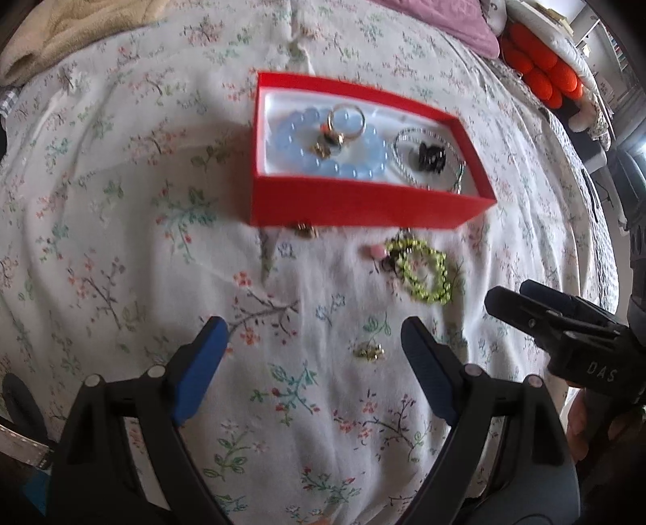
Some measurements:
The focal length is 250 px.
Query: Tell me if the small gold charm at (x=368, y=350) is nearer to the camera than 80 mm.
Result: no
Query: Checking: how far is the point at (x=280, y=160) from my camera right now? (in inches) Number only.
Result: 5.1
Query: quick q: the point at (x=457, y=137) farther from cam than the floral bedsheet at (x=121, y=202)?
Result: yes
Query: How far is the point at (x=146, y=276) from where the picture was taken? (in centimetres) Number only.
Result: 12.7
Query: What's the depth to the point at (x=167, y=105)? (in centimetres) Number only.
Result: 16.0
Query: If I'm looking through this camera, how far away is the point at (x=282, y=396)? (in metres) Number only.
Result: 0.128
